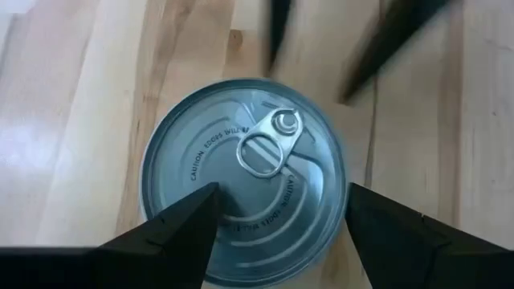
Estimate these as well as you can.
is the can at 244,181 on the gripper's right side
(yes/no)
No
